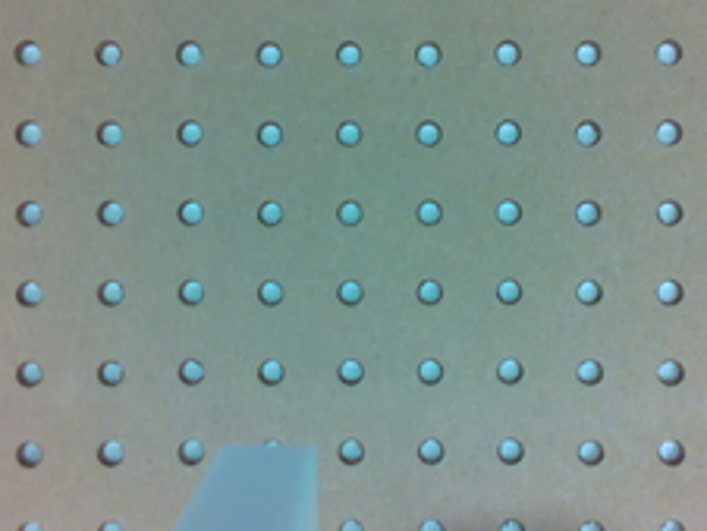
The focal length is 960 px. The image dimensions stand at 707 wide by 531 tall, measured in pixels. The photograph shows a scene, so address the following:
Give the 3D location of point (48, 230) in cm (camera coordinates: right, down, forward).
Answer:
(-9.5, -1.1, 30.4)

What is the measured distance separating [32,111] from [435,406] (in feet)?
0.51

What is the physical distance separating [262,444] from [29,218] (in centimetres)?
10.2

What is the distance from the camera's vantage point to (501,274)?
0.990ft

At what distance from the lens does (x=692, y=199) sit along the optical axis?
0.984 feet

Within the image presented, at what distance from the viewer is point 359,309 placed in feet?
0.99

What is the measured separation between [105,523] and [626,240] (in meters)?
0.18

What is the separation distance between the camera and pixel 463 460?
30.4cm

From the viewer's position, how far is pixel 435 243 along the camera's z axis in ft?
0.99

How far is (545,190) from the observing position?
11.84 inches

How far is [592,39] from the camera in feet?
0.98

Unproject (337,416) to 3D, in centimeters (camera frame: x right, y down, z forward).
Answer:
(-0.5, 4.7, 30.4)

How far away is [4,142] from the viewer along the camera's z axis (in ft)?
0.99

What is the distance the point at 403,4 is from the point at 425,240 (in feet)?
0.24

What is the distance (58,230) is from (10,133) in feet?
0.11

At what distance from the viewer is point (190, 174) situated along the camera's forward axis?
30.2 centimetres

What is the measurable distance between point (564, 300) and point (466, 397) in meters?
0.04

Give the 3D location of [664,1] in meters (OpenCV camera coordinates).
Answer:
(0.097, -0.082, 0.298)
